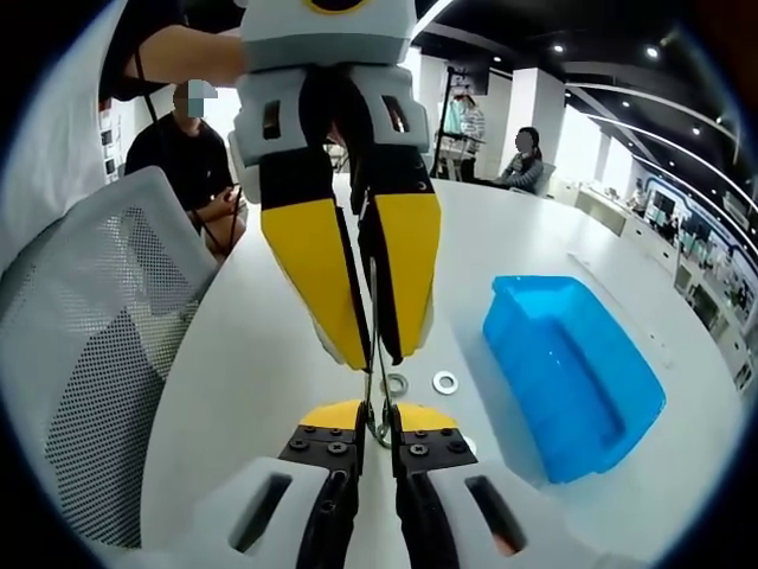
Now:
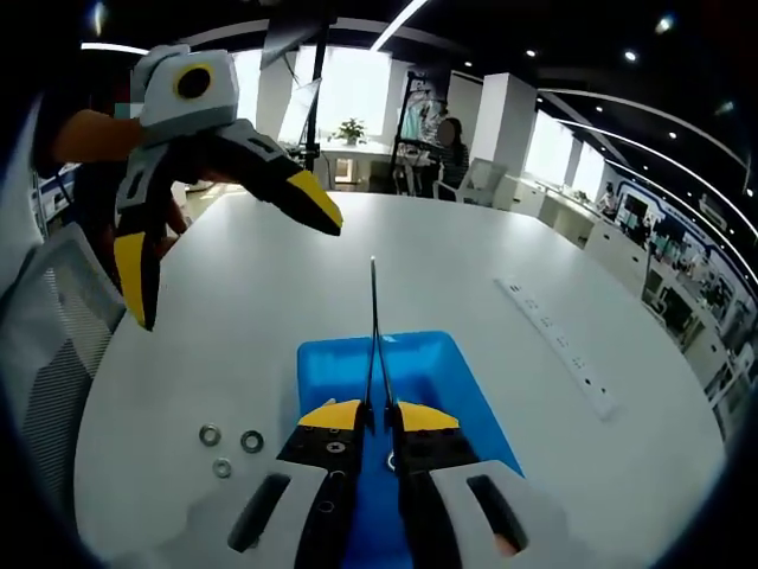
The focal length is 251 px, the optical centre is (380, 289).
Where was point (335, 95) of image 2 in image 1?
hidden
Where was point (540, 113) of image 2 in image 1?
[569, 107]
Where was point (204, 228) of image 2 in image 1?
hidden
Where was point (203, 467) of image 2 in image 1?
hidden
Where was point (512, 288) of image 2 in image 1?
[583, 262]
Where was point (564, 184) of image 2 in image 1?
[594, 180]
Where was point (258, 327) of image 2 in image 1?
hidden
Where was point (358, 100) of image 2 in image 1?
hidden
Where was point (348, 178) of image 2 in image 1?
hidden
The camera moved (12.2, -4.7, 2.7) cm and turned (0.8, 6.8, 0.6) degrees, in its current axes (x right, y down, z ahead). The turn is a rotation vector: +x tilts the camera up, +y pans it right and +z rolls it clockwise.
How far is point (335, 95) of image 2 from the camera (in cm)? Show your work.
In image 1: hidden, so can't triangulate
Depth ≈ 304.8 cm
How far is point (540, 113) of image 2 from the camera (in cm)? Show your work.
In image 1: (569, 107)
Lens distortion: too large to triangulate
Depth ≈ 316.6 cm
